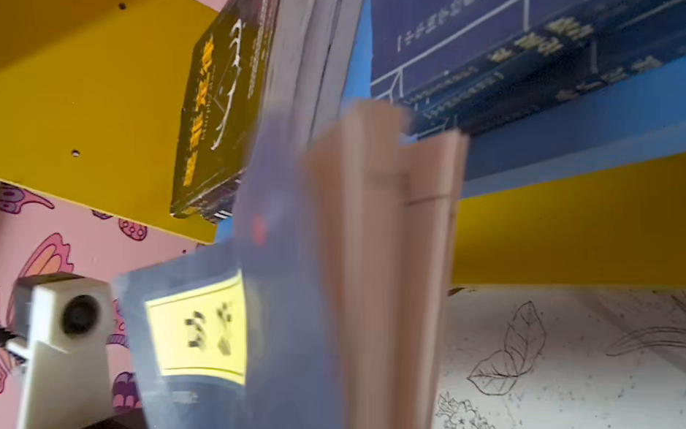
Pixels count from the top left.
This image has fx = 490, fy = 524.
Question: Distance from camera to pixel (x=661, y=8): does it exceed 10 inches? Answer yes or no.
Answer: no

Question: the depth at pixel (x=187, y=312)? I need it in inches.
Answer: 7.5 inches

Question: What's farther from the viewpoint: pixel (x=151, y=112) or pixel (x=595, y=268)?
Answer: pixel (x=151, y=112)

